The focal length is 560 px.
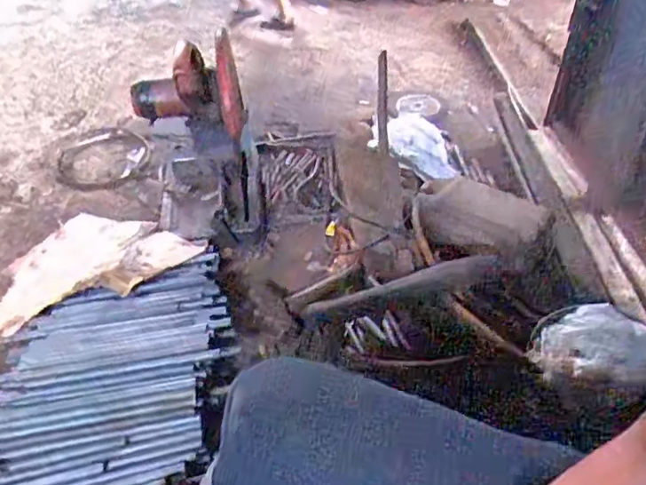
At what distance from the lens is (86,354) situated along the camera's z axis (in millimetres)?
1025

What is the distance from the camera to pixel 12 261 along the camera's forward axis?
139.7 centimetres

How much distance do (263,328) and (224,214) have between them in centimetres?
35.7

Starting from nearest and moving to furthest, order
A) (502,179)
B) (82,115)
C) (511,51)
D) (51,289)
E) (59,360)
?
(59,360), (51,289), (502,179), (82,115), (511,51)

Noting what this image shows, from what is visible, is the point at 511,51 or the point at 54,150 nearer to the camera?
the point at 54,150

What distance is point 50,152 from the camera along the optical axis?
5.807ft

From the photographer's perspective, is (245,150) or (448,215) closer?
(448,215)

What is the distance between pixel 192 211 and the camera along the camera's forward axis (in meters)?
1.46

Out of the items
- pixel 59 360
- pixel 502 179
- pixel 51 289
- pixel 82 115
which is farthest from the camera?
pixel 82 115

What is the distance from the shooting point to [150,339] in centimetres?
103.8

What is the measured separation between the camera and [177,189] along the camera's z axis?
60.96 inches

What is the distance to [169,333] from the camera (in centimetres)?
104.3

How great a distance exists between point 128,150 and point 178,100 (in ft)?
1.75

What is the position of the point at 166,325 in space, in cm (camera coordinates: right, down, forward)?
(-29.6, 15.7, 106.2)

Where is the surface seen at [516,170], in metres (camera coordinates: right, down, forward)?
(0.576, -0.212, 1.669)

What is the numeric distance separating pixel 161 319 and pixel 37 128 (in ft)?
4.14

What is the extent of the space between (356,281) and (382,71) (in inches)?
42.71

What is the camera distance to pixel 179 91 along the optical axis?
1290mm

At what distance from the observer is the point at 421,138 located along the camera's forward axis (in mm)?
1698

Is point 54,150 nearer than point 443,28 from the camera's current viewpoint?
Yes

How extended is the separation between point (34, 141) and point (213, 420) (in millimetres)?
1444

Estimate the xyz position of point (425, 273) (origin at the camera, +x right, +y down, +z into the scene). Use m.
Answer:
(0.188, 0.056, 1.028)

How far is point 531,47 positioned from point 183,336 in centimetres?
197.8
